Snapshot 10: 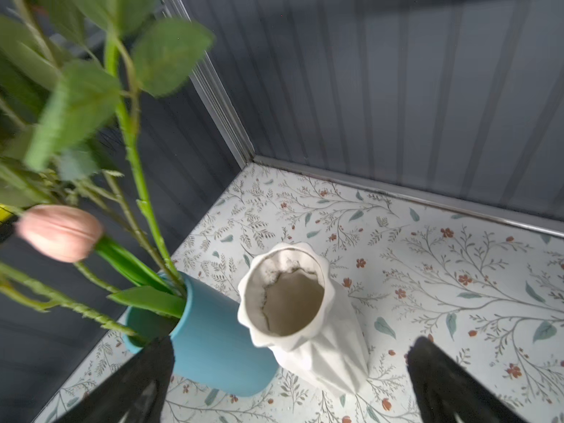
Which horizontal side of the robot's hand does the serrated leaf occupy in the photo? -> left
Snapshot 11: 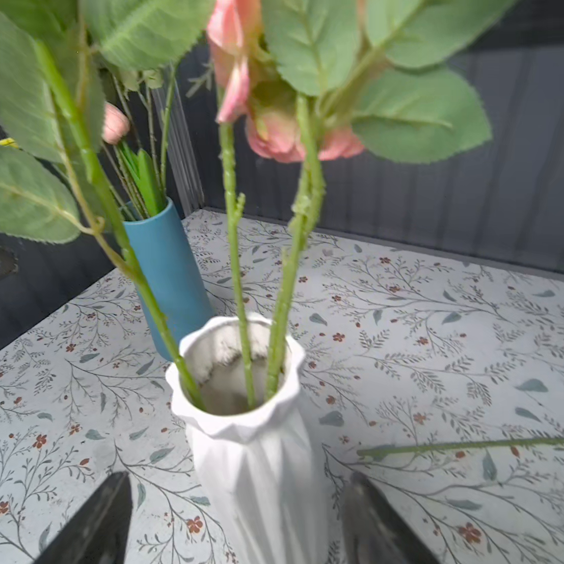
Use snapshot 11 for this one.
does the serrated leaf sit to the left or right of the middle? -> right
